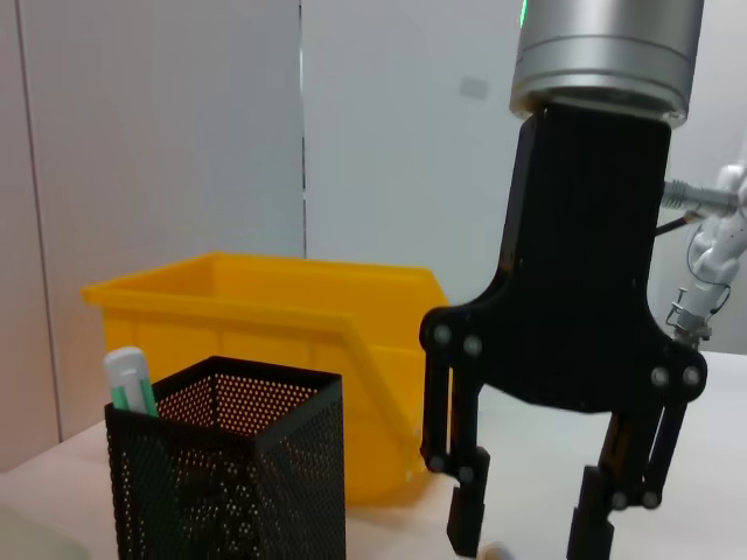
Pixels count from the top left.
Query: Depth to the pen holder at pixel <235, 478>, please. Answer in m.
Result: About 0.262 m
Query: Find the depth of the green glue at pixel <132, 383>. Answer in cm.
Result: About 27.9 cm
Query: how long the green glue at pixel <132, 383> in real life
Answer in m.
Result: About 0.026 m
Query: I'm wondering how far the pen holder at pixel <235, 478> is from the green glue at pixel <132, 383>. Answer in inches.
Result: About 2.2 in
